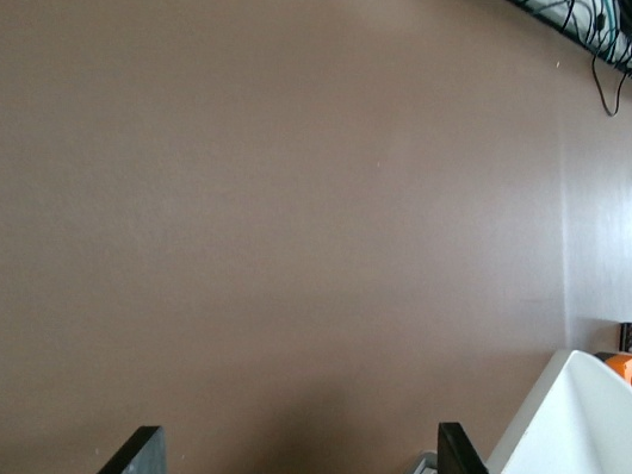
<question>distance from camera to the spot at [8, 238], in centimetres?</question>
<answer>About 29.3cm</answer>
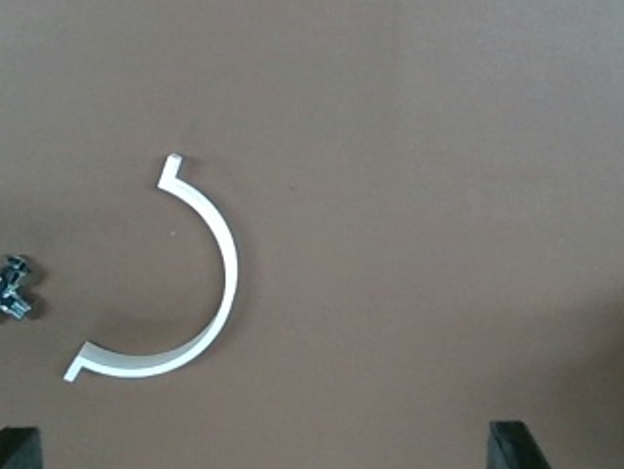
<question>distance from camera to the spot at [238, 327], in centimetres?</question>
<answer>About 61.3cm</answer>
